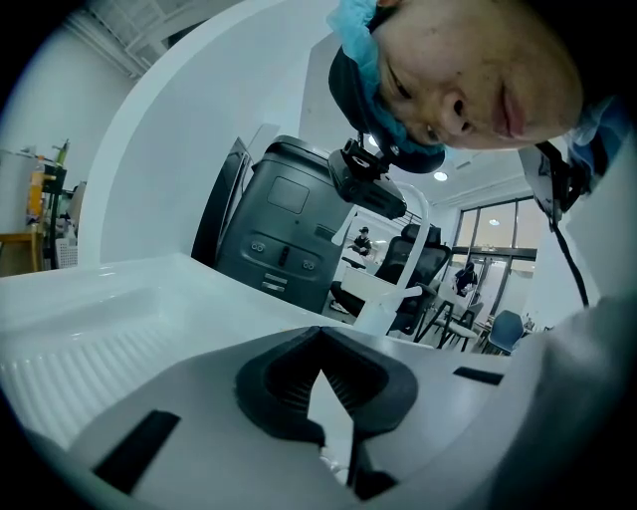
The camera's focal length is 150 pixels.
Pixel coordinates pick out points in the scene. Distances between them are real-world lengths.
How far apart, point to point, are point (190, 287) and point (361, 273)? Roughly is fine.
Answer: 73 cm.
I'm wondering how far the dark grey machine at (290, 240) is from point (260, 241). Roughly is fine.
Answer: 12 cm.
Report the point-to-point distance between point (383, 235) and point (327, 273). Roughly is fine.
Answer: 547 cm.
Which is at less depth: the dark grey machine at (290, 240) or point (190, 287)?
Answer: Point (190, 287).
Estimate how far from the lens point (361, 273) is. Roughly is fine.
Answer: 78 cm.
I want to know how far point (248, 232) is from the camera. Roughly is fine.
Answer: 58 cm.
